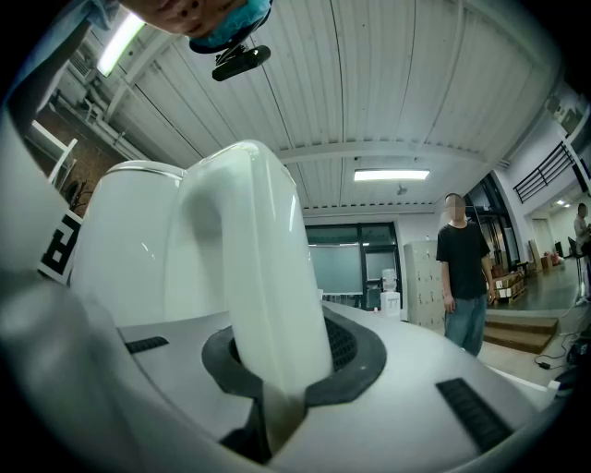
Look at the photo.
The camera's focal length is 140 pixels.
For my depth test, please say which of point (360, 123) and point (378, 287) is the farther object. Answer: Point (378, 287)
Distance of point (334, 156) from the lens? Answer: 1.70 m
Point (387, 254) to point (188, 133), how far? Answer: 4.62 m
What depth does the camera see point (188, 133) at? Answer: 1.46 m
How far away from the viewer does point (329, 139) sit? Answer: 1.66 m
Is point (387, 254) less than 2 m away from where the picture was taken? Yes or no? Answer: No
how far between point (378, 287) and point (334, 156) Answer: 2.99 m
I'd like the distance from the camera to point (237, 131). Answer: 1.55 m
